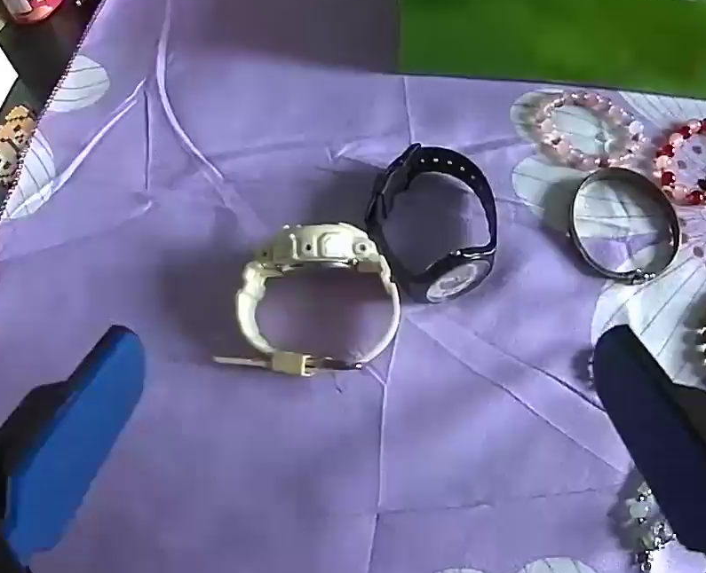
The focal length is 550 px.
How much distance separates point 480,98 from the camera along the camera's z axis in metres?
0.276

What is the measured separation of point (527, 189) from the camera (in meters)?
0.253

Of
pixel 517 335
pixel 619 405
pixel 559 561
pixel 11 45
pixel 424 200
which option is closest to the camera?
pixel 619 405

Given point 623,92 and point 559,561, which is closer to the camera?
point 559,561

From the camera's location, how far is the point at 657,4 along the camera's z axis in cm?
20.9

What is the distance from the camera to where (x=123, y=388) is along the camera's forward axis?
0.105 meters

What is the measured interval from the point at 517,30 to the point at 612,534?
0.241 meters

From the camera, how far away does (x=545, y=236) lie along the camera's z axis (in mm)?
244

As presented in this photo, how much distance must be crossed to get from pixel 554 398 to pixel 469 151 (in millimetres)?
129

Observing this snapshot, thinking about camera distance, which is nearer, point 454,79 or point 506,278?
point 506,278

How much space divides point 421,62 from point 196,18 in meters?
0.154

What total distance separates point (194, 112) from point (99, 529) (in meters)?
0.221

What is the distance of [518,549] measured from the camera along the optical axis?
0.641ft

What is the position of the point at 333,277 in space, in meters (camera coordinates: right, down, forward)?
(-0.009, -0.004, 0.243)

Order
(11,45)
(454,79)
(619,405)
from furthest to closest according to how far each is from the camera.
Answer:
(11,45) → (454,79) → (619,405)

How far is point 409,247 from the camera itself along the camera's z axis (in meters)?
0.247

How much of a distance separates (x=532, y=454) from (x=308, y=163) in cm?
17.2

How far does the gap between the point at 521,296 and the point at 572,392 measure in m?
0.049

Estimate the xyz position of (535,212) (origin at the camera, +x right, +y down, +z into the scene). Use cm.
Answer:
(8.7, -3.3, 24.9)

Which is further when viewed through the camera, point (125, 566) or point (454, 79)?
point (454, 79)

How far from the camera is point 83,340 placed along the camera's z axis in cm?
23.7

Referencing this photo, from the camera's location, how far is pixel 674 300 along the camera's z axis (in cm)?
22.7

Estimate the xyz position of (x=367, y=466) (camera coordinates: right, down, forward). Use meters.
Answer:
(0.005, 0.073, 0.213)
